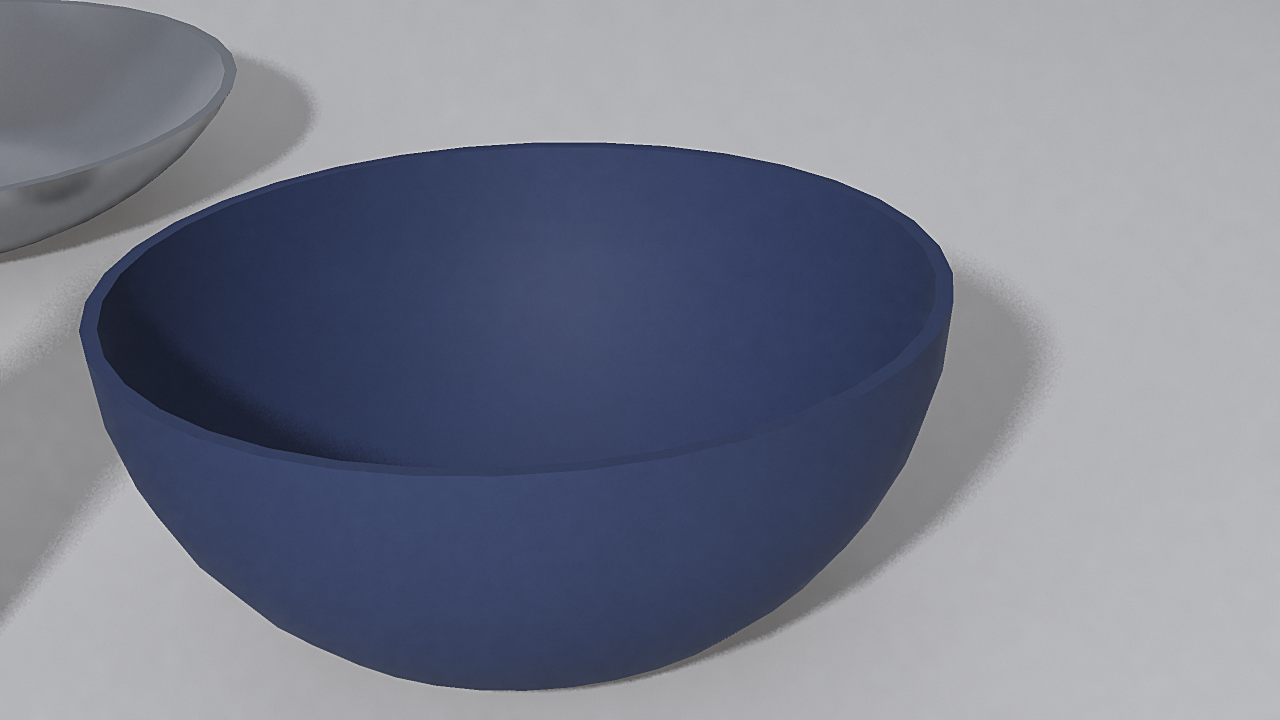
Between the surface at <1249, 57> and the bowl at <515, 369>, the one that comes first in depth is the bowl at <515, 369>.
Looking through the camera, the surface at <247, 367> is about 57.0 cm away.
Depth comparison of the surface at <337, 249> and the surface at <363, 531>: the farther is the surface at <337, 249>.
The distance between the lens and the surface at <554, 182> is 59.3 cm.
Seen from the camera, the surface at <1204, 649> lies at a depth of 52.4 cm.
